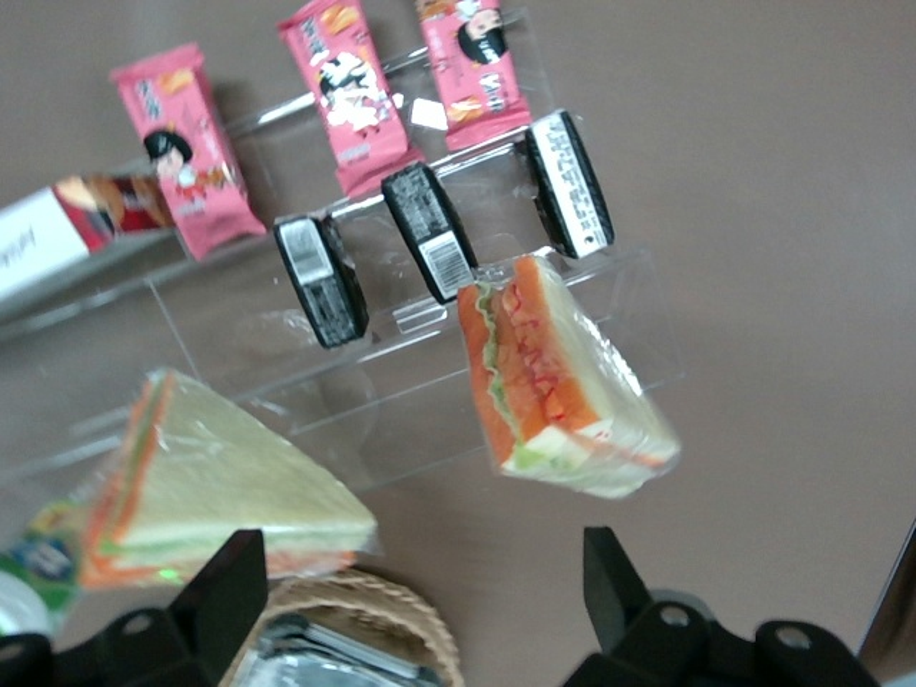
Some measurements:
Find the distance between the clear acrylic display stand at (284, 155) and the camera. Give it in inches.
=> Approximately 16.4 in.
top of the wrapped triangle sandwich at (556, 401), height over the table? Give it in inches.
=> It reaches 10.3 in.
